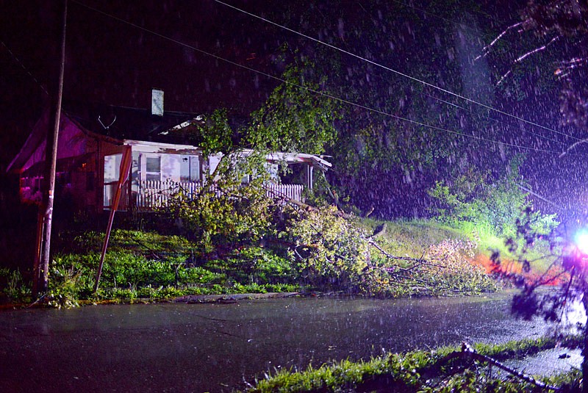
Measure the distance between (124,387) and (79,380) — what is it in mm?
639

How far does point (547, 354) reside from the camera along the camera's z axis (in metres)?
7.72

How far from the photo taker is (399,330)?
9047mm

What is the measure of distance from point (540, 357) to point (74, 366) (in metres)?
6.39

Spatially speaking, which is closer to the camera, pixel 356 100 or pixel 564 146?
pixel 356 100

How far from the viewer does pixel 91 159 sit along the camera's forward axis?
23.1 metres

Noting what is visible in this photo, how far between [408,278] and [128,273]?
296 inches

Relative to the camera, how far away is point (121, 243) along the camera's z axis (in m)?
15.5

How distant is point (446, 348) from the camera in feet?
23.7

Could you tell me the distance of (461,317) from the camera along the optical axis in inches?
420

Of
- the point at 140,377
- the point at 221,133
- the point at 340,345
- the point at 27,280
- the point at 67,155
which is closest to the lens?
the point at 140,377

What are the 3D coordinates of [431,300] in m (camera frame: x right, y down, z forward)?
(3.51, 2.67, 13.25)

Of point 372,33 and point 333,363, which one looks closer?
point 333,363

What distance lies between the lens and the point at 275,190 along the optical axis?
21.6m

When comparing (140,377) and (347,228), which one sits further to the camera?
(347,228)

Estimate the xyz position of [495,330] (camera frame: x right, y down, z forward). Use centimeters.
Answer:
(370, 246, 951)

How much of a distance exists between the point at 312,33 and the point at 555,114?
42.9 ft

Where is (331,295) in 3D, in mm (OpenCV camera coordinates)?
(967, 2535, 13211)

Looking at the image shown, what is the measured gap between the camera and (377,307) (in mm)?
11773

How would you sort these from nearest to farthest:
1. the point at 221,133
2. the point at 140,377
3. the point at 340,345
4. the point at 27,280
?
1. the point at 140,377
2. the point at 340,345
3. the point at 27,280
4. the point at 221,133

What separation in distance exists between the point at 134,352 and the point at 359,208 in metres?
19.1

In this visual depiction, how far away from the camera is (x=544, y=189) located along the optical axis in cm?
2855

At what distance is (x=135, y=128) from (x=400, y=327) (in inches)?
649
